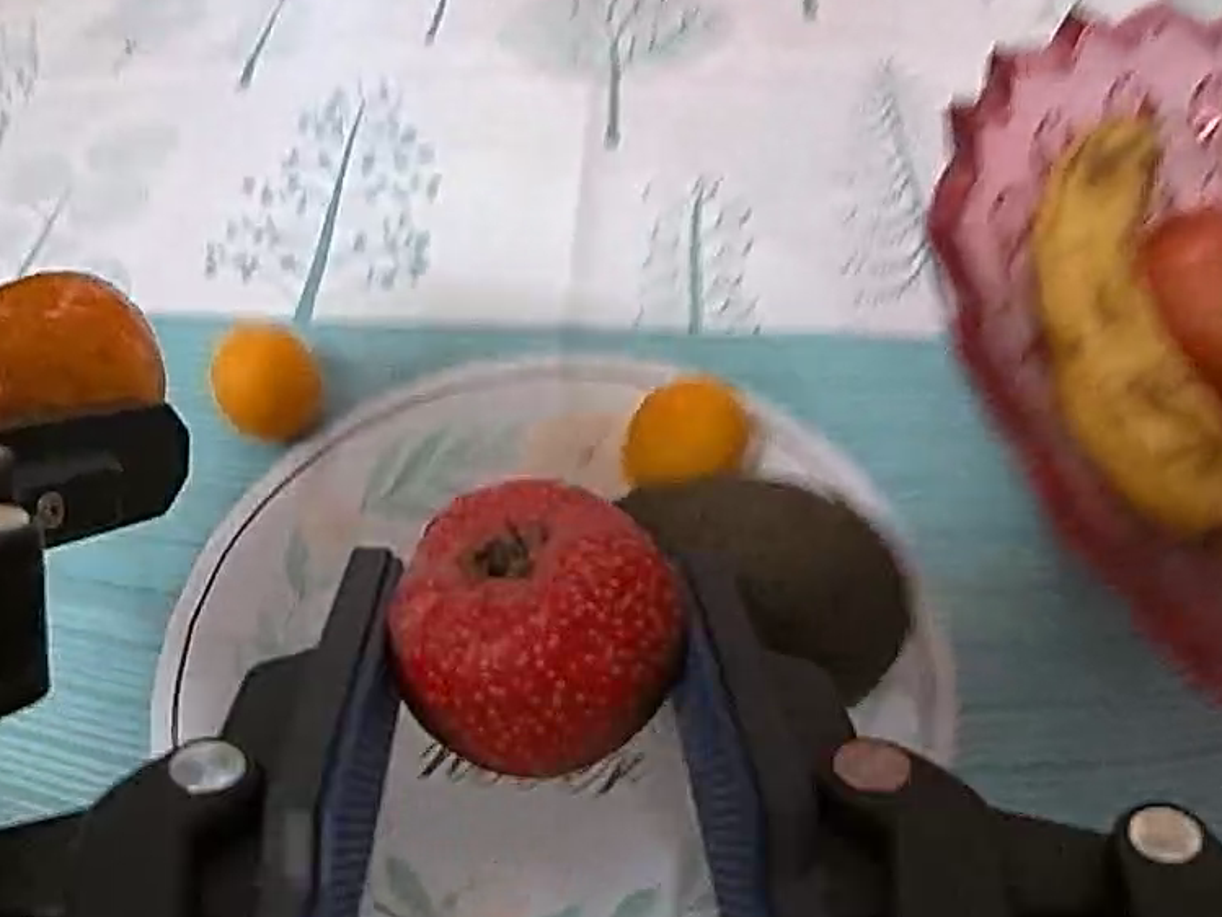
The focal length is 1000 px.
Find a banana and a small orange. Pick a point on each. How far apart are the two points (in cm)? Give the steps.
Banana: pixel (1134, 335), depth ≈ 21.1 cm
Small orange: pixel (684, 431), depth ≈ 25.0 cm
Offset in the image plane ≈ 11.1 cm
Depth offset = 25.0 − 21.1 = 3.9 cm
Total distance = √(offset in the image plane² + depth offset²) = √(11.1² + 3.9²) = 11.8 cm
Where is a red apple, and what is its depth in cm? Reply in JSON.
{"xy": [534, 625], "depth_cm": 9.5}
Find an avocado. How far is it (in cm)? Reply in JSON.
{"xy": [800, 555], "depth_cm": 19.7}
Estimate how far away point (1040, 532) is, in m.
0.24
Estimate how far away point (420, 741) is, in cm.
22.6
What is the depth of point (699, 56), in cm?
39.8
